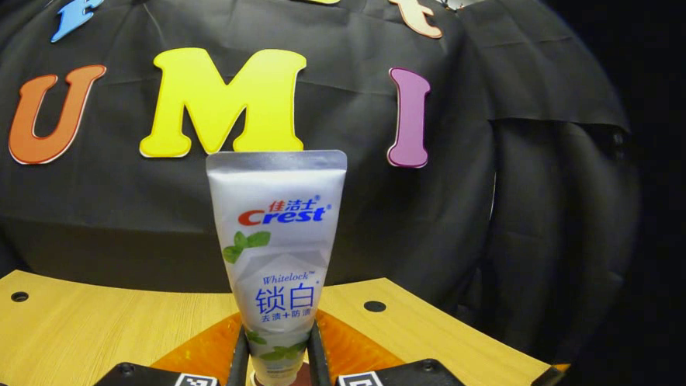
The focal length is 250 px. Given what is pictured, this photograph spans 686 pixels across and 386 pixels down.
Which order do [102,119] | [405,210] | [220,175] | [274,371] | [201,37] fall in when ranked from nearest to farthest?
[220,175] < [274,371] < [102,119] < [201,37] < [405,210]

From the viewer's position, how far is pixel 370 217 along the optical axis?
59.1 centimetres

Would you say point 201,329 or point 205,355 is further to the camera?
point 201,329

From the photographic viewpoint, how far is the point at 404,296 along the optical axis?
0.57 m

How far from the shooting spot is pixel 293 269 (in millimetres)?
84

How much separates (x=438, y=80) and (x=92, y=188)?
0.96 metres

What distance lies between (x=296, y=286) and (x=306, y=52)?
0.60m

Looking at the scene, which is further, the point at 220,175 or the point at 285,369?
the point at 285,369

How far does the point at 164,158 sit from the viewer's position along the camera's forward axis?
1.251 ft

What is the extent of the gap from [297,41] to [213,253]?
59.5 cm

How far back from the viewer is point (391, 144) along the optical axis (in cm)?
59.7

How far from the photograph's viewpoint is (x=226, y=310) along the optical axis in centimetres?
40.3

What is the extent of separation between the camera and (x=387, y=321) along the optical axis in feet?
1.46

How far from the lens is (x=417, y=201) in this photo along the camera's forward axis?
64.1 centimetres

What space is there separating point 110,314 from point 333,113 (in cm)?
67.4

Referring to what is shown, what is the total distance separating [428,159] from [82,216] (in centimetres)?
83.9

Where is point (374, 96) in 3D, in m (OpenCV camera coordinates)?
(0.091, -0.272, 0.583)

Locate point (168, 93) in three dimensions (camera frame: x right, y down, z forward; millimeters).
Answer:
(-333, -242, 371)

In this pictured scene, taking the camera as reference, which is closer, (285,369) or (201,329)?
(285,369)

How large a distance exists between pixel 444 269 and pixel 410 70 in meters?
0.68

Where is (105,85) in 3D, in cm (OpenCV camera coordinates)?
(-48.0, -28.9, 29.7)

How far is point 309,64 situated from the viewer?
0.51m

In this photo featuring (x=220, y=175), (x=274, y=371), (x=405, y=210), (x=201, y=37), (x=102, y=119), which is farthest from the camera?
(x=405, y=210)
